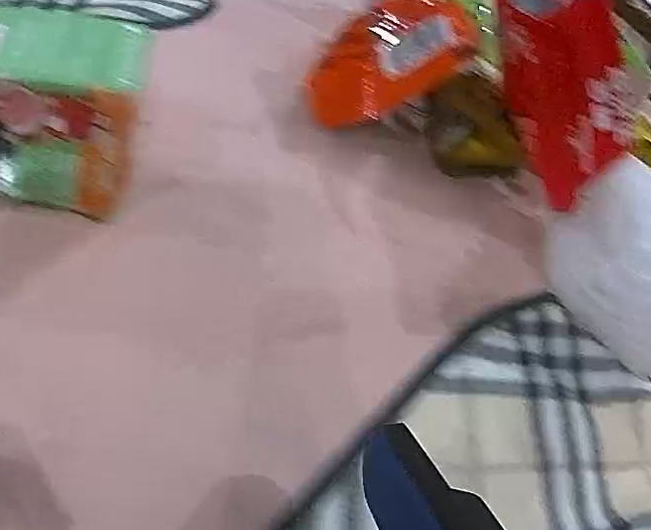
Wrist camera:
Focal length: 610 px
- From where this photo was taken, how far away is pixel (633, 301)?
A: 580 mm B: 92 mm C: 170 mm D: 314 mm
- C
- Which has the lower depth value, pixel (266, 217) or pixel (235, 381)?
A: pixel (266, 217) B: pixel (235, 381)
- B
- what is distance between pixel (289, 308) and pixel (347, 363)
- 21 mm
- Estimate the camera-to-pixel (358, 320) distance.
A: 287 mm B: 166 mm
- B
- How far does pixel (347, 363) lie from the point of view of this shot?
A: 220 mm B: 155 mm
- B
